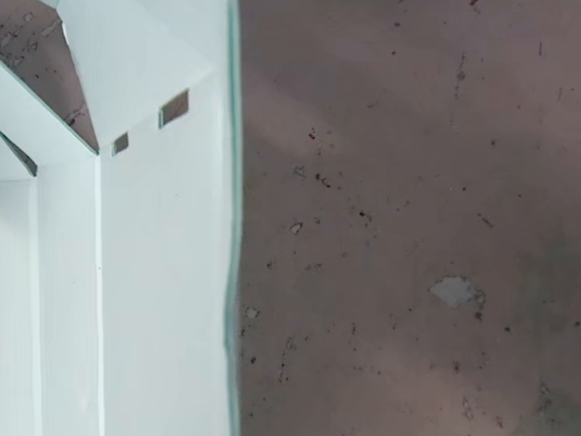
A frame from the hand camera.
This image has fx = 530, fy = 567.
pixel 335,179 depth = 0.214 meters.
pixel 468,237 depth (from camera) = 0.200 meters.
lens-to-pixel 426,9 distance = 0.221 meters.
pixel 333,113 range from camera = 0.219 meters.
camera-to-pixel 359,235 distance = 0.207 meters.
